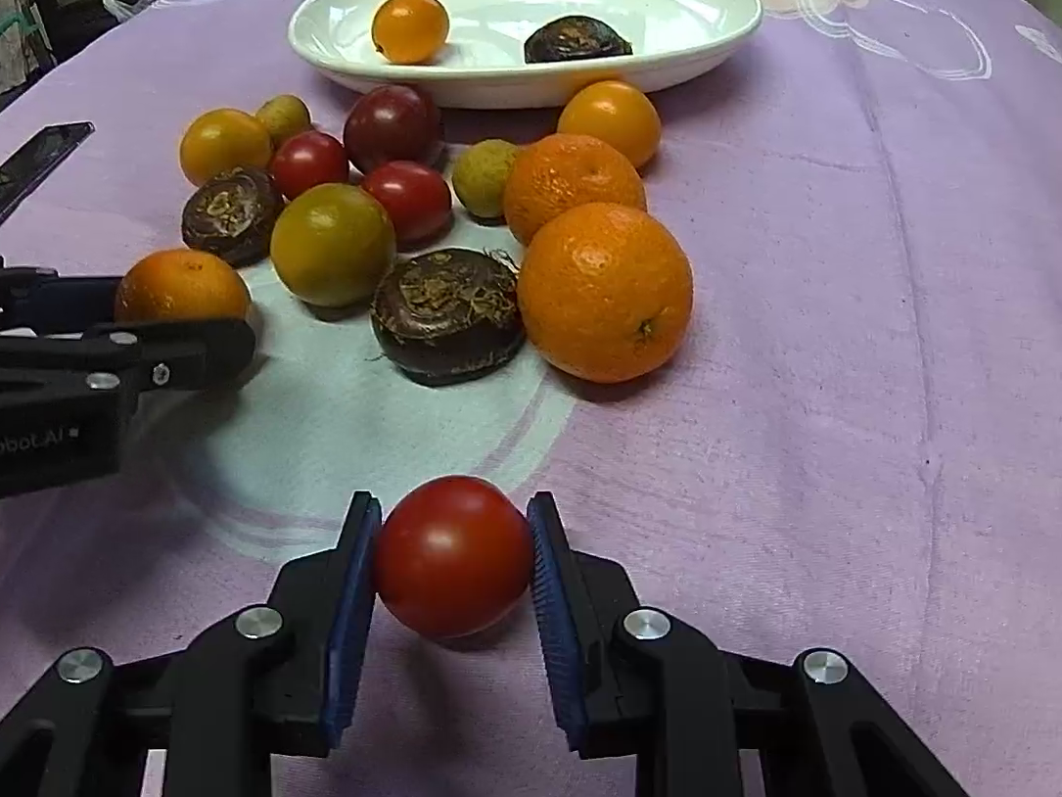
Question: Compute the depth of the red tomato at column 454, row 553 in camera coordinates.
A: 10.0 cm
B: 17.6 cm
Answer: A

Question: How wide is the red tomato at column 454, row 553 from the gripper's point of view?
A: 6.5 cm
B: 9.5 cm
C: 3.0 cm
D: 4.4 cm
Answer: C

